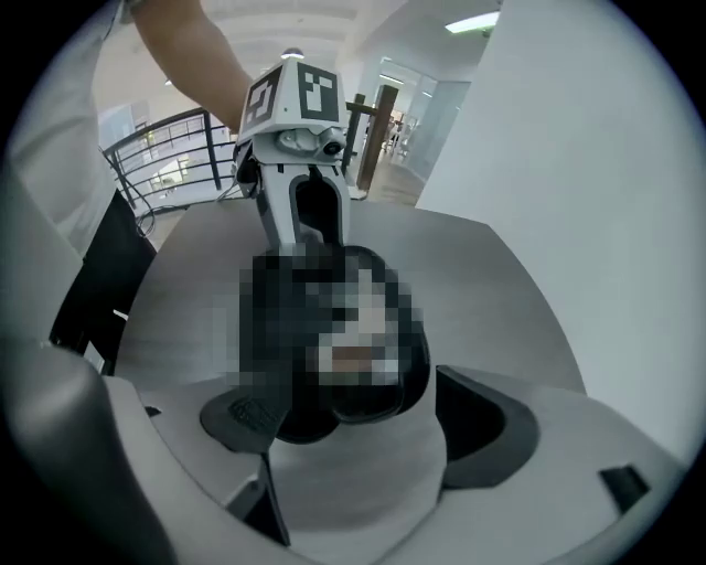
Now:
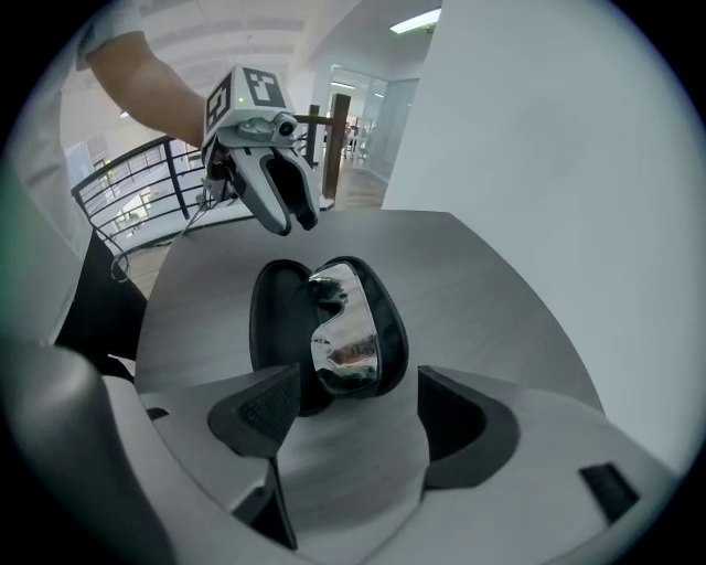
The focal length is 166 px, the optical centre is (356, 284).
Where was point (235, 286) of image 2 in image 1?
[241, 266]
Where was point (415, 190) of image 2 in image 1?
[454, 194]
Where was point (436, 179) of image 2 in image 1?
[478, 186]
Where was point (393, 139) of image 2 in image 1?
[436, 140]
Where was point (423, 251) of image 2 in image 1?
[455, 262]
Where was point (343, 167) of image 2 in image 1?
[382, 161]
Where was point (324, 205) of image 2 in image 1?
[357, 196]
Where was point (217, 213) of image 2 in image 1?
hidden
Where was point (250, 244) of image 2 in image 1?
hidden
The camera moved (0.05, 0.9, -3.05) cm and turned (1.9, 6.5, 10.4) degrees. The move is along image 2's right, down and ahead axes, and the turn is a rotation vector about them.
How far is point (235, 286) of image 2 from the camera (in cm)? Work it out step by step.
Same point in image 1: (241, 266)
Lens distortion: too large to triangulate
Estimated depth ≈ 18.7 cm
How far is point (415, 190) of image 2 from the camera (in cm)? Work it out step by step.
Same point in image 1: (454, 194)
Lens distortion: too large to triangulate
Estimated depth ≈ 64.0 cm
